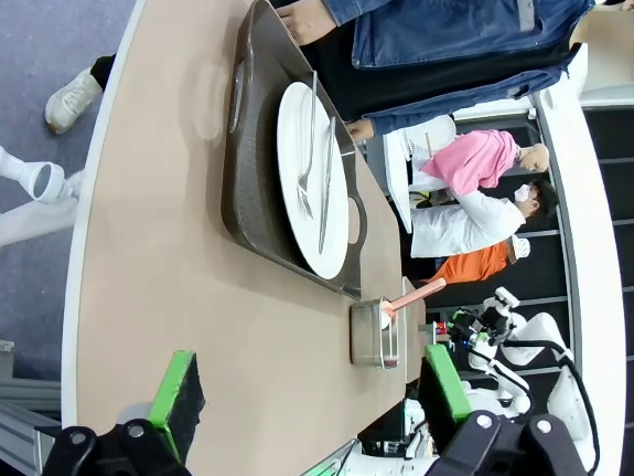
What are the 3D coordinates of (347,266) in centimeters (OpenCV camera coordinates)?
(4.9, 4.5, 63.5)

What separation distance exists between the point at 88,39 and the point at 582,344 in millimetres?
4594

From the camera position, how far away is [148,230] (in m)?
0.246

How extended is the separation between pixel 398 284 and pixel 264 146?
89.8 cm

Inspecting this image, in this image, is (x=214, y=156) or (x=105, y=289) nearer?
(x=105, y=289)

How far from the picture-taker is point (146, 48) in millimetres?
251

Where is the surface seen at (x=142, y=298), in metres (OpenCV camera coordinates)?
(-0.109, 0.038, 0.233)

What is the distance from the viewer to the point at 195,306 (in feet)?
0.930

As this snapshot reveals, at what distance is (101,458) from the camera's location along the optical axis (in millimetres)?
82

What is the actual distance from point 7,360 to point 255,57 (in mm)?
951

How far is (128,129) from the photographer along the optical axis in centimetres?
23.3

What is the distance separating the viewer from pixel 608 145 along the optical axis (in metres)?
3.533

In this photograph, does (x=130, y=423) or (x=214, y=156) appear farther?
(x=214, y=156)

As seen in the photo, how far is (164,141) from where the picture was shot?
26.9cm

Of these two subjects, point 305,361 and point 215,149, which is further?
point 305,361

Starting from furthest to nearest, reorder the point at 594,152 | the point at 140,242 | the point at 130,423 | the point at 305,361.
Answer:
1. the point at 594,152
2. the point at 305,361
3. the point at 140,242
4. the point at 130,423

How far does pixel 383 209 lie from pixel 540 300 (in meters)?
3.631

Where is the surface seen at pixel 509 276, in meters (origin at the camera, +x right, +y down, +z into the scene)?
(2.096, 0.409, 3.998)

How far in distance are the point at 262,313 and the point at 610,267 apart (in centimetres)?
437.0

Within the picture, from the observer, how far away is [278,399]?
389 millimetres

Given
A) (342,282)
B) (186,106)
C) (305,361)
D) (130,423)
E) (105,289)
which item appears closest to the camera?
(130,423)

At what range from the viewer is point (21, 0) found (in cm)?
84.5

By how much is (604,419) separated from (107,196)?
4.752 m
